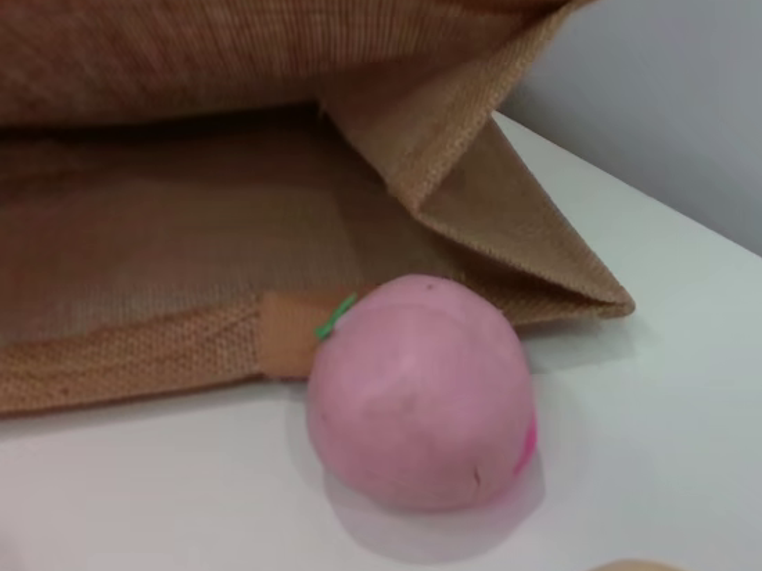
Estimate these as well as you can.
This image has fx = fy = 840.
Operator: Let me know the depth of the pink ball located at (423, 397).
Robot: 209 millimeters
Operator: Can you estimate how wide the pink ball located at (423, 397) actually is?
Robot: 61 millimeters
